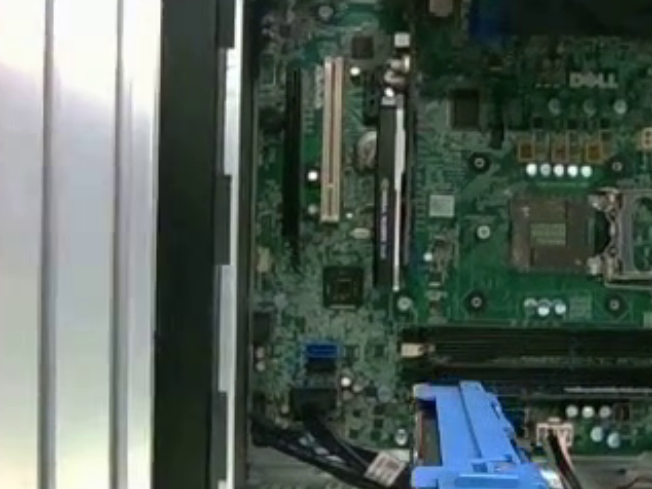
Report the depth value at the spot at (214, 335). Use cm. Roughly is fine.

About 29 cm from the camera.

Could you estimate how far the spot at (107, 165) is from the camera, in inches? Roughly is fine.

I'd say 19 in.

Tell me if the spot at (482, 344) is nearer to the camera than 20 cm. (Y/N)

N.

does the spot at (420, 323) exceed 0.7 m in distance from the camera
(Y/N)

N.

